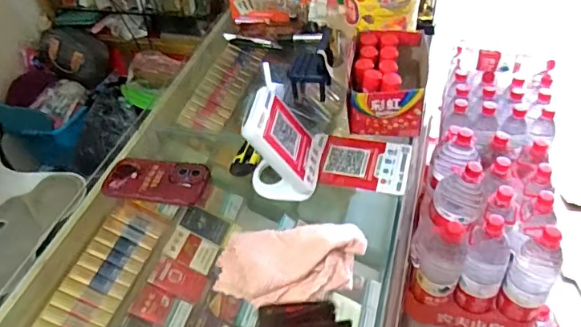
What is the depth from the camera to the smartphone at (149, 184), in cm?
78.7
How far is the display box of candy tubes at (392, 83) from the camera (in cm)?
85.1
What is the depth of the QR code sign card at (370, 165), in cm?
79.0
